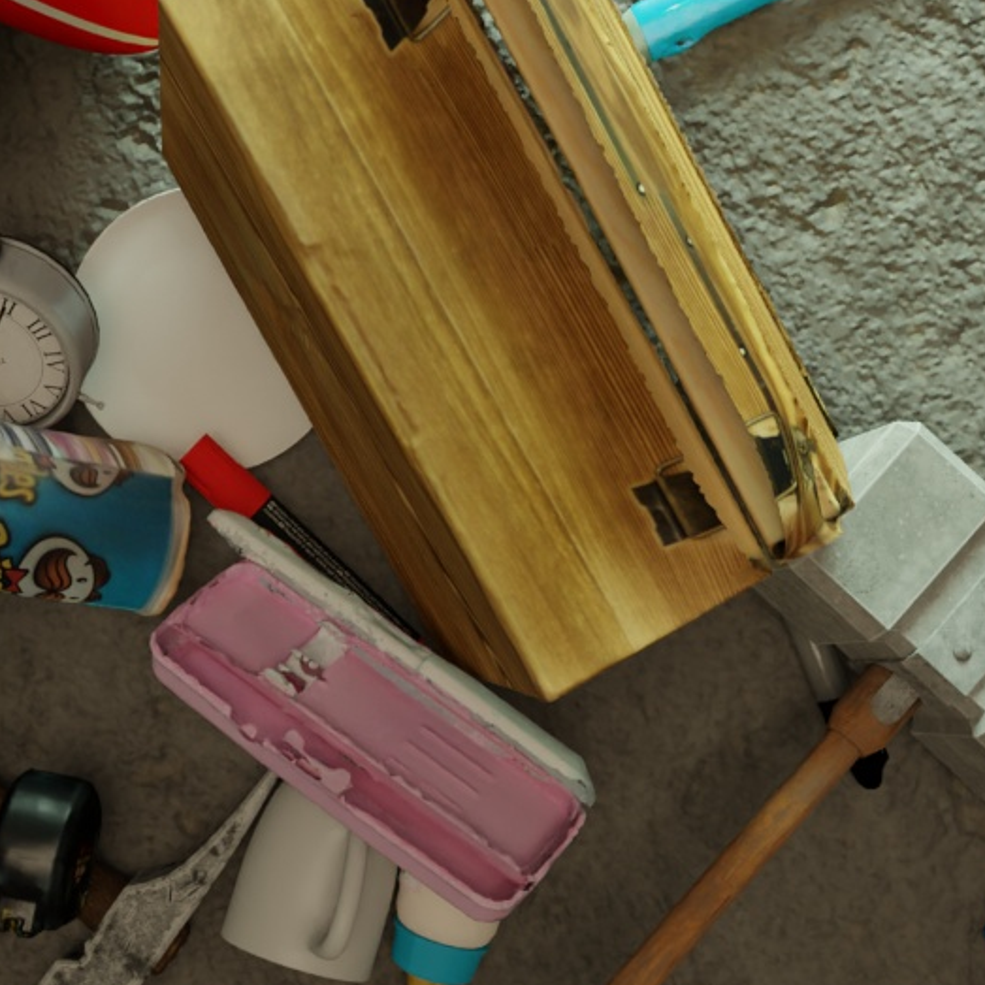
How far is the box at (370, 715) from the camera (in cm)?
73.3
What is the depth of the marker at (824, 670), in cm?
79.5
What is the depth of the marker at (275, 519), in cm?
80.5
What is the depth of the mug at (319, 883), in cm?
77.6
